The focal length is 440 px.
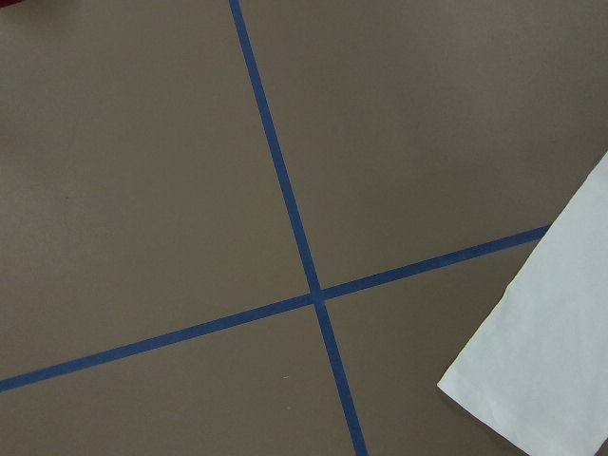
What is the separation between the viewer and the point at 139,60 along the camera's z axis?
18.15 inches

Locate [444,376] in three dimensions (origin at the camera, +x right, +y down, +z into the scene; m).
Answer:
(0.120, 0.126, 0.380)

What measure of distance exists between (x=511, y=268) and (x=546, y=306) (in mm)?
43

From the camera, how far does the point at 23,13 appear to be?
1.576 ft

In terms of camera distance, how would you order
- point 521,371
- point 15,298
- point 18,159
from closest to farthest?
point 521,371 < point 15,298 < point 18,159

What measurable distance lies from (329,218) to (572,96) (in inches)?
10.53

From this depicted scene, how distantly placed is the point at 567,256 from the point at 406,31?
270 mm

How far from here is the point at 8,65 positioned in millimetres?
467

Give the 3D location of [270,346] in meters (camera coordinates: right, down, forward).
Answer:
(-0.030, 0.103, 0.393)

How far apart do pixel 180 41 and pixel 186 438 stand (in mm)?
388

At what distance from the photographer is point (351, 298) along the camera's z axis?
0.399m

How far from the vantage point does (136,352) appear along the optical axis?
0.397 m

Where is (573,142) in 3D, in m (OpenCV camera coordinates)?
(0.256, -0.084, 0.420)

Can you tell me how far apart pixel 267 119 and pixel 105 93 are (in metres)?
0.171

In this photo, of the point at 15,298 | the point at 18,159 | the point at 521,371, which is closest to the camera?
the point at 521,371

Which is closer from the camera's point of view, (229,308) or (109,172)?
(229,308)

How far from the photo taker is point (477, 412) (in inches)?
14.66

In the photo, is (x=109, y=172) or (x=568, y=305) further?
(x=109, y=172)

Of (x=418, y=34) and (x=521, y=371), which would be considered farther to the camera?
(x=418, y=34)

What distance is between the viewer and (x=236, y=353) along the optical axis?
393 millimetres

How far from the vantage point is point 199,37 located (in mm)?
463

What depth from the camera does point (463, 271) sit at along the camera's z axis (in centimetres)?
39.9

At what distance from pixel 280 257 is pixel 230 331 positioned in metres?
0.080
